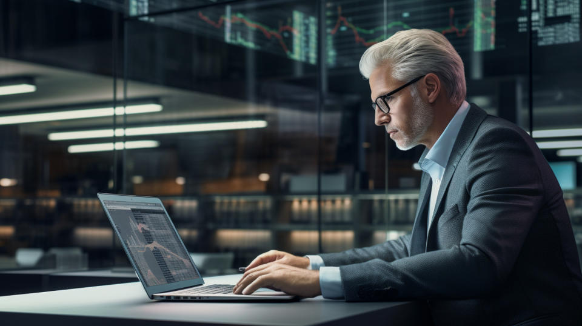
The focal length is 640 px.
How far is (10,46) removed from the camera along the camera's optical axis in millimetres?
5309

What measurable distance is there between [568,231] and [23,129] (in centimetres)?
549

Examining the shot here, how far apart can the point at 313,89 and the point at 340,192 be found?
3.55m

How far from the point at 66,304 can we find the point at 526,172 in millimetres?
891

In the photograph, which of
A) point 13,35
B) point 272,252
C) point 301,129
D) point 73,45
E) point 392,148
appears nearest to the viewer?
point 272,252

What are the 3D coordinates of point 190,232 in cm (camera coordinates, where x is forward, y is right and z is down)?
(754, -119, 83)

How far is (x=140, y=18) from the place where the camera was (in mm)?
3961

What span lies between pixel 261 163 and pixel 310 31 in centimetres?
392

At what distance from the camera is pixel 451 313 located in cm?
123

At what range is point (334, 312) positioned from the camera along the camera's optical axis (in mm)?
994

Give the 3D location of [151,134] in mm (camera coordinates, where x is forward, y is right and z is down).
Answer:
(7051, -1547, -312)

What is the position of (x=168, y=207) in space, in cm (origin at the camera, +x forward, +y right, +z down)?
(725, -140, 51)

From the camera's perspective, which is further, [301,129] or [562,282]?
[301,129]

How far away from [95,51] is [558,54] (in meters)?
4.71

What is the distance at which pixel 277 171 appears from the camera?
29.1ft

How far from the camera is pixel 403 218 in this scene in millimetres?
4832

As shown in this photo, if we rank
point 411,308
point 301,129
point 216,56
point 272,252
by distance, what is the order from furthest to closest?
point 301,129 → point 216,56 → point 272,252 → point 411,308

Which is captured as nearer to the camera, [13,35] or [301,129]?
[13,35]

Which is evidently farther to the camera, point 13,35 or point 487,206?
point 13,35

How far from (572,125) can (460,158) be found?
282 centimetres

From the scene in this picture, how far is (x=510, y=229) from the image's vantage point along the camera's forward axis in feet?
3.83

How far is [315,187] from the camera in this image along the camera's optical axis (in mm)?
7375

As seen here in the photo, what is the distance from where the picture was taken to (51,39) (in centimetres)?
584
